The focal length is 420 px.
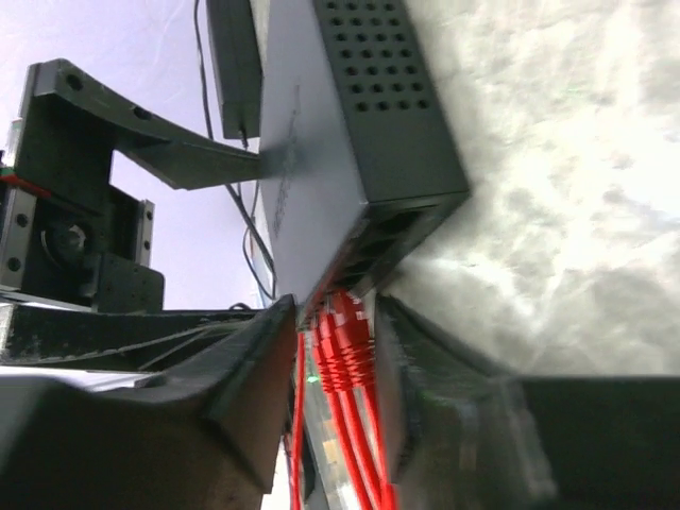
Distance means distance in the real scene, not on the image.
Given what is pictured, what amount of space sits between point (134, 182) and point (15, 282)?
0.423 metres

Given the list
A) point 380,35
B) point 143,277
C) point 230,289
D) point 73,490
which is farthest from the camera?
point 230,289

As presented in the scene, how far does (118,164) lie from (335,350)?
508 mm

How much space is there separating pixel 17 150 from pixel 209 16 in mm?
229

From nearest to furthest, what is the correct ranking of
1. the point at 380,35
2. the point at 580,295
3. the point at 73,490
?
the point at 73,490
the point at 580,295
the point at 380,35

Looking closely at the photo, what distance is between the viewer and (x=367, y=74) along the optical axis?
0.096m

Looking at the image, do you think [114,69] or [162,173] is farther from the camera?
[114,69]

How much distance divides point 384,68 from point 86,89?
0.174m

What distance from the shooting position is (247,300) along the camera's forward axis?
747 mm

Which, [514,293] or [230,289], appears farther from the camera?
[230,289]

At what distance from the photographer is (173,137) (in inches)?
8.88

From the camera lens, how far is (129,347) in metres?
0.186

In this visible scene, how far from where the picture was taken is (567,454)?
0.030 meters

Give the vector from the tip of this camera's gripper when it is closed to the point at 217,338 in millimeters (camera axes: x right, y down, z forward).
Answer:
(-64, 27, 72)

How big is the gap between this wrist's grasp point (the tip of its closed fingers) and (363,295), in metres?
0.017

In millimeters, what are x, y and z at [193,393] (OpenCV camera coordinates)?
(-23, 21, 62)

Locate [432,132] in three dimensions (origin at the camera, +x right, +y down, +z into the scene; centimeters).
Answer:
(1.9, -2.7, 9.3)

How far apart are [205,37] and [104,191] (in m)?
0.339

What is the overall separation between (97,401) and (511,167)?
74 millimetres

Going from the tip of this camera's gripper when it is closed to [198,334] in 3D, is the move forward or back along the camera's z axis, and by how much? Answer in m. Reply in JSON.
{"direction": "forward", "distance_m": 0.061}

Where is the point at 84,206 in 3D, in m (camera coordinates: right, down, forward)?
(-0.133, -0.023, 0.208)

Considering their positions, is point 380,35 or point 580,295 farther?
point 380,35

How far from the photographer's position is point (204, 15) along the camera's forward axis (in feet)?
1.534

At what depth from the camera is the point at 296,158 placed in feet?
0.455

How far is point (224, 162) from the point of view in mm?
244

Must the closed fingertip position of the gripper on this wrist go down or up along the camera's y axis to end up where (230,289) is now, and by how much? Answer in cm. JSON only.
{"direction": "down", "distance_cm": 4.5}

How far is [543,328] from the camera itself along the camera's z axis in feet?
0.250
